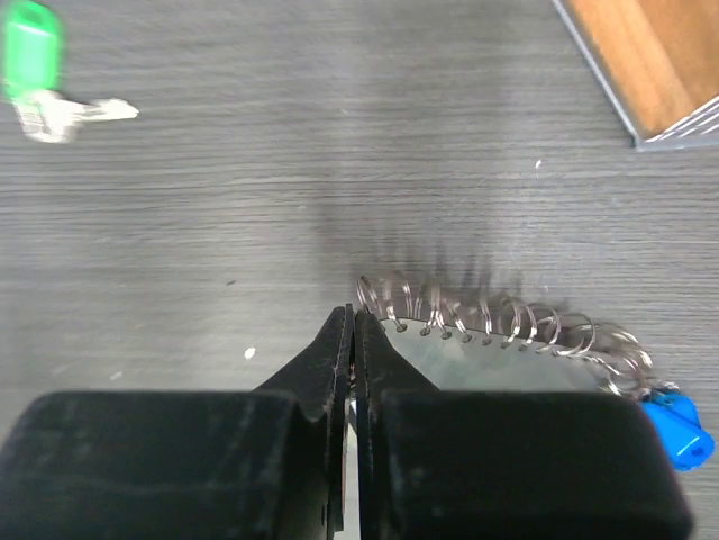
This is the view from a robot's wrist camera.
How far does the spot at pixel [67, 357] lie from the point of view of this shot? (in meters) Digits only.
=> 0.245
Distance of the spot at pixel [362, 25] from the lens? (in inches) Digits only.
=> 7.6
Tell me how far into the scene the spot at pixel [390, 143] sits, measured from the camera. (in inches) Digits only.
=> 8.1
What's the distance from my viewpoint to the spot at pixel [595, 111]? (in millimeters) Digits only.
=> 195
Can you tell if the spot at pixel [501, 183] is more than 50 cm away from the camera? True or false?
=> false
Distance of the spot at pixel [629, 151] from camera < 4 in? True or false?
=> false
